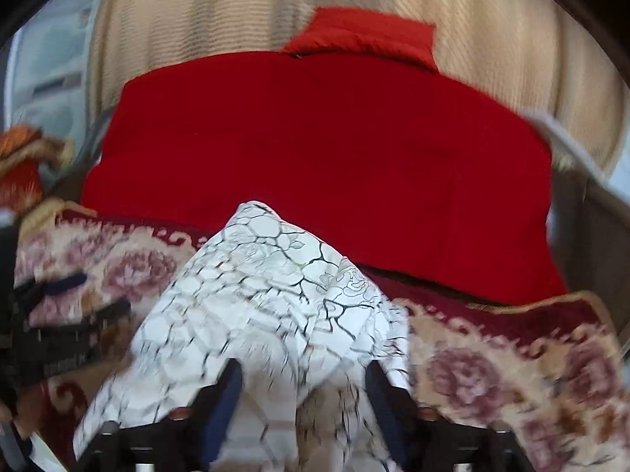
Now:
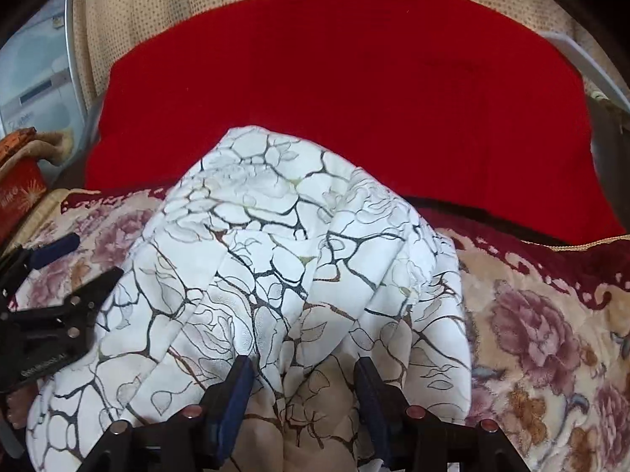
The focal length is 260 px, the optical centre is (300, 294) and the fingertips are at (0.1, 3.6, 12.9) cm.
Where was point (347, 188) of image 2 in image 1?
[337, 271]
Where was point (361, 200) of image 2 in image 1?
[346, 280]
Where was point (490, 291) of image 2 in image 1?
[431, 349]
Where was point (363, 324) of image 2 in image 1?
[348, 360]
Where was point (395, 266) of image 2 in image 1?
[367, 324]
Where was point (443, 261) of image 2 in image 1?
[396, 328]
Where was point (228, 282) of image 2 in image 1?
[257, 327]
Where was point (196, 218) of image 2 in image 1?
[231, 288]
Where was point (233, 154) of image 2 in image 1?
[250, 231]
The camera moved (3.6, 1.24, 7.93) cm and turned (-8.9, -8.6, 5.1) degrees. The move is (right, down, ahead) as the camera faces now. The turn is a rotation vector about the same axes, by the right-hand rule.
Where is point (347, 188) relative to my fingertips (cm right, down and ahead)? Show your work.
In image 1: (337, 271)
Lens distortion: too large to triangulate
Depth ≈ 15.4 cm
Right of the camera ≈ 3.0 cm
Down from the camera ≈ -6.8 cm
From the fingertips = (right, down, depth) − fingertips = (3.0, -6.8, 15.4) − (0.1, 3.6, 12.9) = (2.9, -10.4, 2.5) cm
Between the fingers? no
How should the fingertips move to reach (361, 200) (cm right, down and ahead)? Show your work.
In image 1: (346, 280)
Lens distortion: too large to triangulate
Depth ≈ 14.7 cm
Right of the camera ≈ 3.6 cm
Down from the camera ≈ -5.7 cm
From the fingertips = (right, down, depth) − fingertips = (3.6, -5.7, 14.7) − (0.1, 3.6, 12.9) = (3.5, -9.3, 1.8) cm
Between the fingers? no
